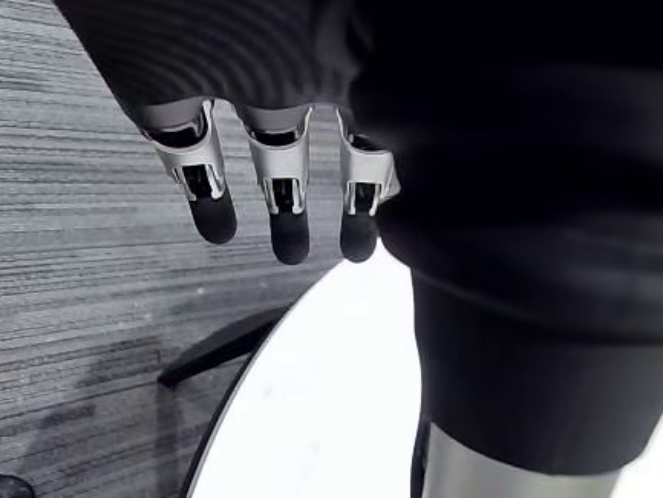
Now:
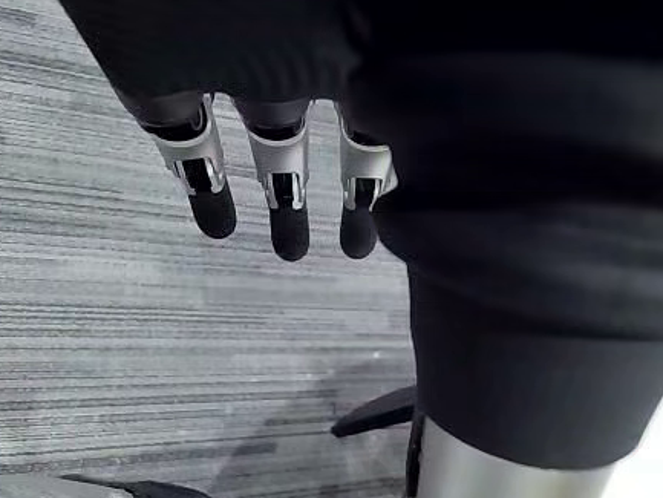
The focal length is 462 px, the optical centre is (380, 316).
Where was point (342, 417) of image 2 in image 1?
[169, 364]
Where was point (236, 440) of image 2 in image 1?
[42, 410]
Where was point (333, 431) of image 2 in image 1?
[160, 380]
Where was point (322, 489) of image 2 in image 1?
[157, 442]
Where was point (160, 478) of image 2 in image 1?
out of view
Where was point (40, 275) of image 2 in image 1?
out of view
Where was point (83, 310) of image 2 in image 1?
out of view
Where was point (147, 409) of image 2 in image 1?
out of view
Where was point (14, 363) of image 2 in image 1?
out of view
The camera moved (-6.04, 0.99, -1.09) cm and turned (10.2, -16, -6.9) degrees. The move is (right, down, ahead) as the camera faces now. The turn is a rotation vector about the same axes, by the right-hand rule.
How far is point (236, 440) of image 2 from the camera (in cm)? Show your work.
Match in image 1: (42, 410)
Lens distortion: small
Without the rotation = (42, 410) rotated by (-10.2, 16, 6.9) degrees = (189, 448)
Shift in x = 189 - 236 = -47 px
Pixels from centre = 189 - 380 = -191 px
Depth = (focal length * move right - pixels from centre * move ahead) / shift = (462 * (-6.04) - (-191) * (-1.09)) / (-47) = (-2790.48 - 208.19) / (-47) = -2998.67 / (-47) = 63.8 cm
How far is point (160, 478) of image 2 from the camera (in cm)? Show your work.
Match in image 1: out of view, so can't triangulate
Estimated depth: about 58.8 cm
